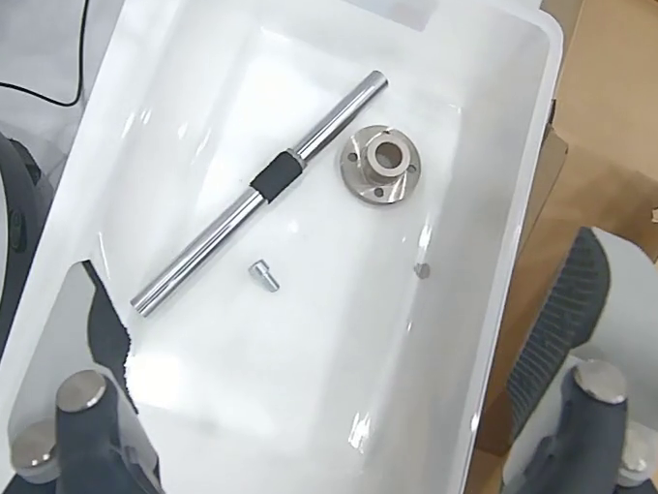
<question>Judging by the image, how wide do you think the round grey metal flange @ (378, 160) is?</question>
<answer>About 57 millimetres.</answer>
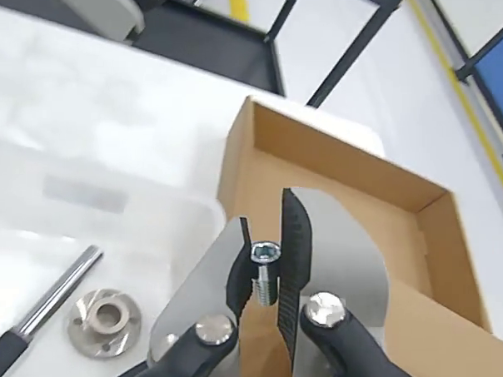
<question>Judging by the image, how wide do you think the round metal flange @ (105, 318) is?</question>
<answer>About 52 millimetres.</answer>
